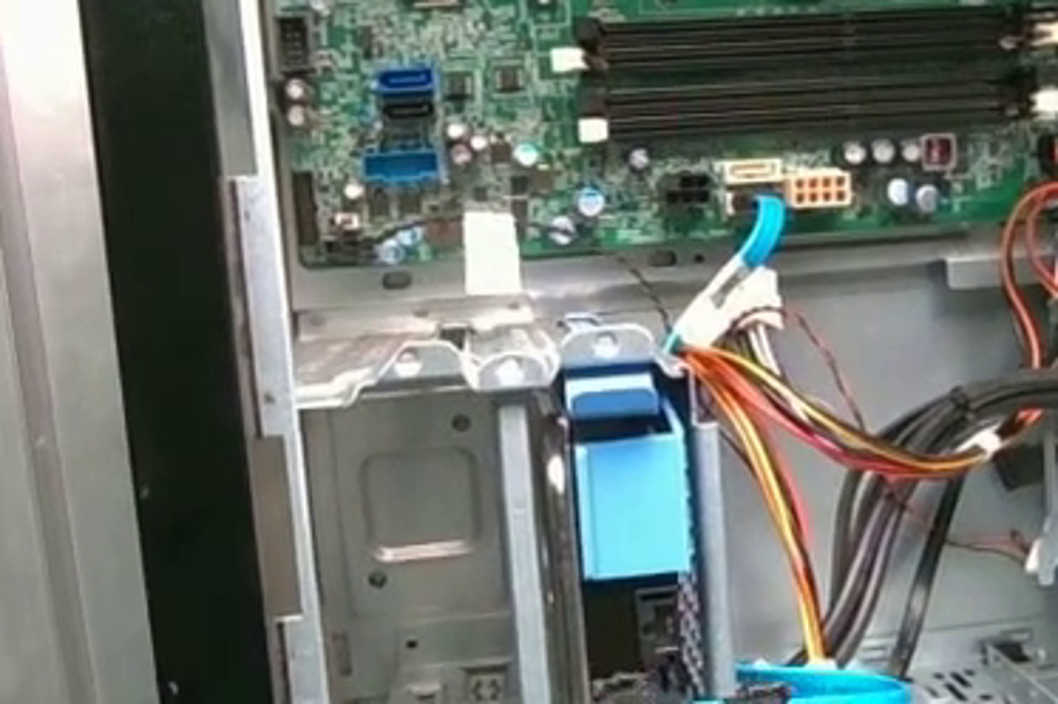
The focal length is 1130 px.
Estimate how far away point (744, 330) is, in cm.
35.6
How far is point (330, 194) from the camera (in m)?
0.342
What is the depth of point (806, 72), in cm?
35.2
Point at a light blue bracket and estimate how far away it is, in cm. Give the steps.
Pixel: (631, 472)
Opposite edges: (620, 369), (641, 575)
Apparent span = sqrt((641 - 620)**2 + (575 - 369)**2) = 207 px
True span ~ 4.0 cm
Distance from the camera = focal length * true span / apparent span = 1130 * 4.0 / 207 = 21.8 cm
